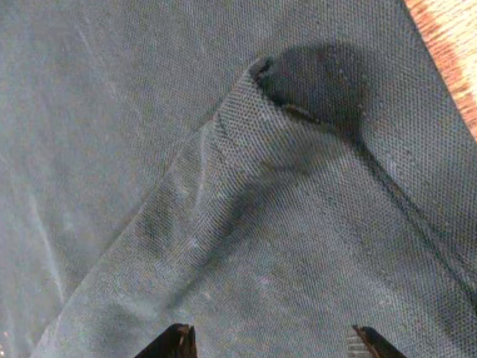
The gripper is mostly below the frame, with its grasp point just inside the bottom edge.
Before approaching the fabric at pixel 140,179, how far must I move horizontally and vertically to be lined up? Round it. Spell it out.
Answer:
Five centimetres to the left and one centimetre up.
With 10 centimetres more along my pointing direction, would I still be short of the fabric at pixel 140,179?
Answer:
No.
